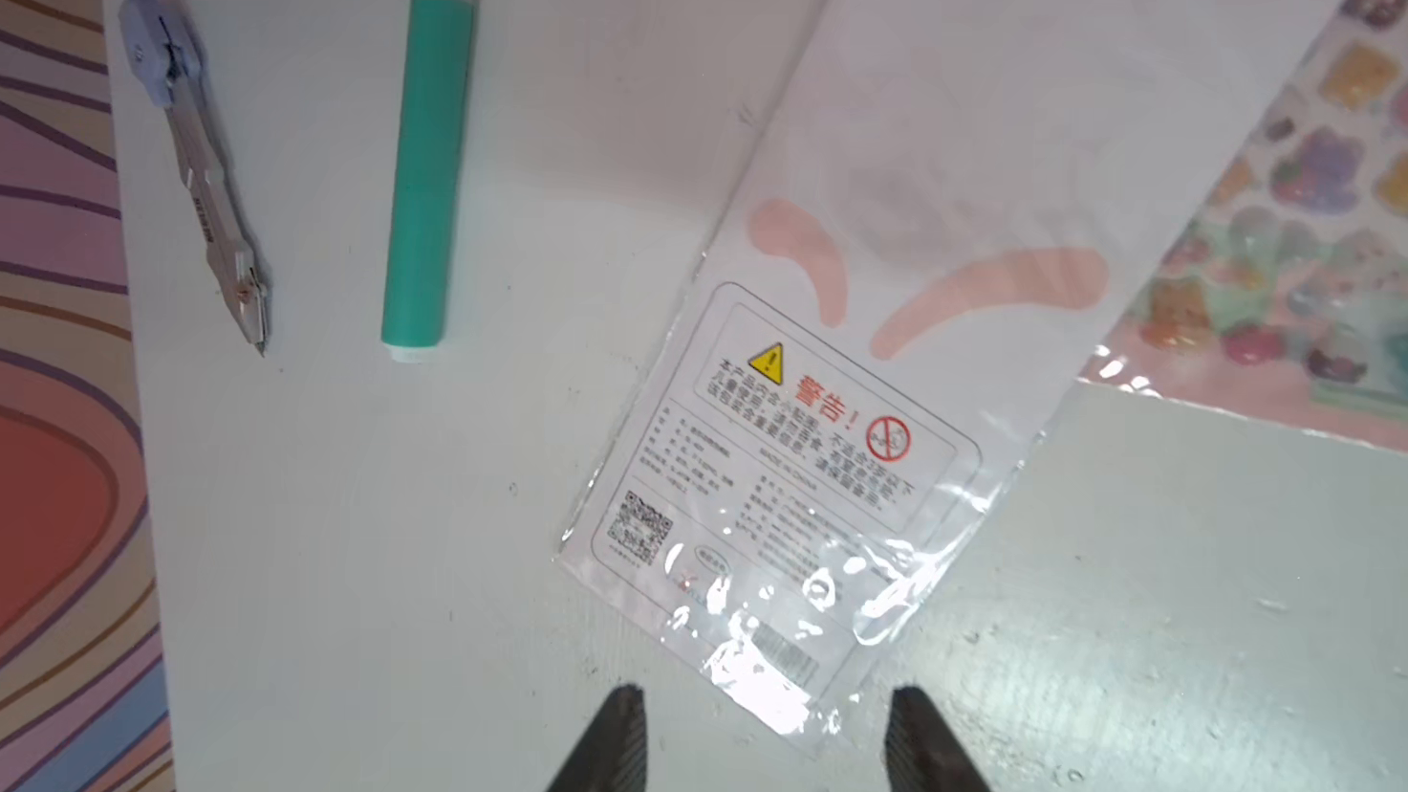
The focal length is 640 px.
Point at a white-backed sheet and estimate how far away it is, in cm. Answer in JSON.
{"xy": [881, 250], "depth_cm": 16.5}
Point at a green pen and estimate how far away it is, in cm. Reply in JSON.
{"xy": [425, 129], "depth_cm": 18.1}
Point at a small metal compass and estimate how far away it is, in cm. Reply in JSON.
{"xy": [187, 129], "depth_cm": 20.8}
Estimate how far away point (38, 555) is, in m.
0.251
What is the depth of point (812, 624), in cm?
18.9
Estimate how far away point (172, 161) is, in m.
0.223
